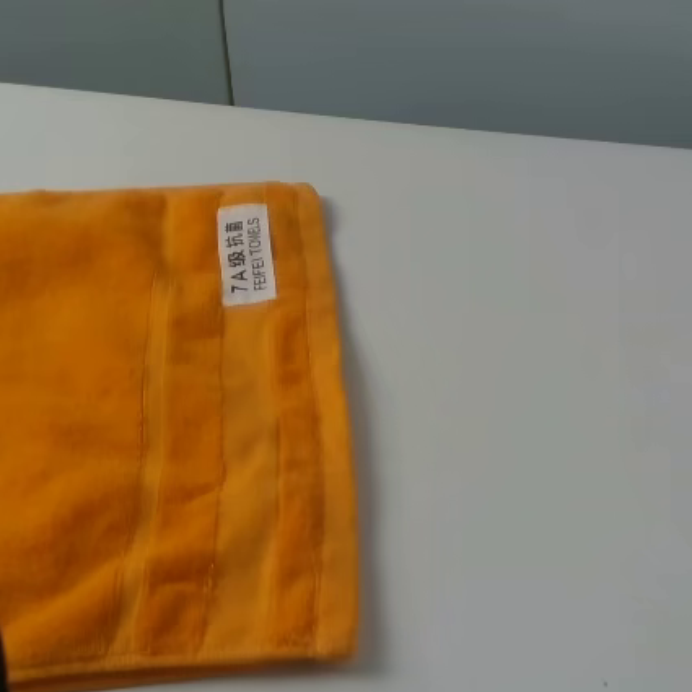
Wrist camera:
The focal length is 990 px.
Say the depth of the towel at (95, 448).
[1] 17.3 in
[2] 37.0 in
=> 1
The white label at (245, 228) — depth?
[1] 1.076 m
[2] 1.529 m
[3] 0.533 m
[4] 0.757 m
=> 3
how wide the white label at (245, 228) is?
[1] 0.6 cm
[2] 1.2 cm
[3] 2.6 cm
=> 3
